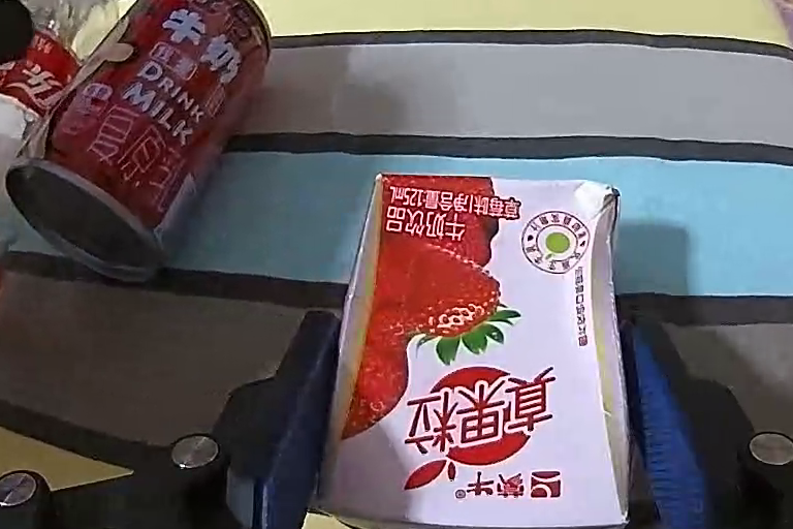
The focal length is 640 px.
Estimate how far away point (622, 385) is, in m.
0.094
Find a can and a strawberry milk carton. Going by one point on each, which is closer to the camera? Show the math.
Can: at (150, 116), depth ≈ 14.1 cm
Strawberry milk carton: at (480, 365), depth ≈ 9.9 cm
Compare the depths: 9.9 < 14.1
Closer to the camera: strawberry milk carton
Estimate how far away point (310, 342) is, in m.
0.098
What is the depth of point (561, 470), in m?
0.085
